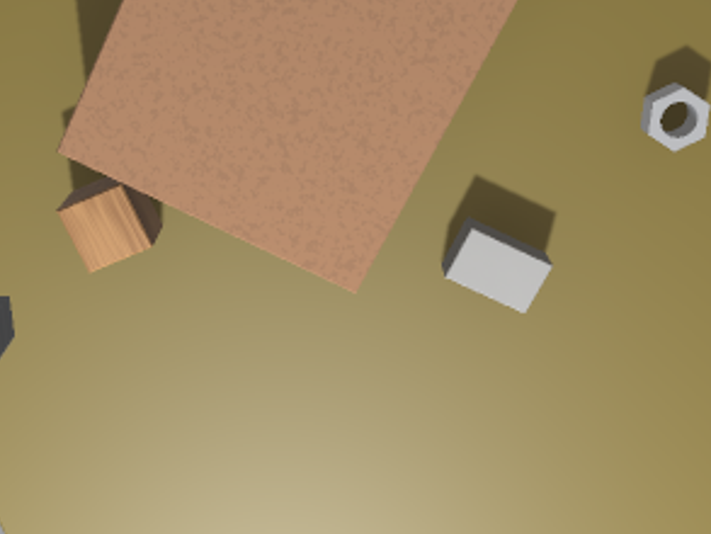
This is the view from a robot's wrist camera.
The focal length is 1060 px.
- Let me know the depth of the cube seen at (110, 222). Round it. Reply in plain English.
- Close to 0.47 meters.
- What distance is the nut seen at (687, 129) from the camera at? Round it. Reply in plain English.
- I'd say 0.49 meters.
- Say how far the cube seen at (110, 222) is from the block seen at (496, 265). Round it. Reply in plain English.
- Around 0.18 meters, point to point.
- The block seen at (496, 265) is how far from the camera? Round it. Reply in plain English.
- I'd say 0.50 meters.
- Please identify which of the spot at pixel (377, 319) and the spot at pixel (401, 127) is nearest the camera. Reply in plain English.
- The spot at pixel (401, 127), I think.
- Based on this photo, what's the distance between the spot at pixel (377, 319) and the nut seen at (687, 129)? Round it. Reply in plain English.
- The distance is about 0.17 meters.
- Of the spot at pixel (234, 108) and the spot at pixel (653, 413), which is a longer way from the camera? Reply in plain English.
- The spot at pixel (653, 413) is more distant.
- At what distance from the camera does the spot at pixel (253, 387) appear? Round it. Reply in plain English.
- The spot at pixel (253, 387) sits about 0.54 meters away.
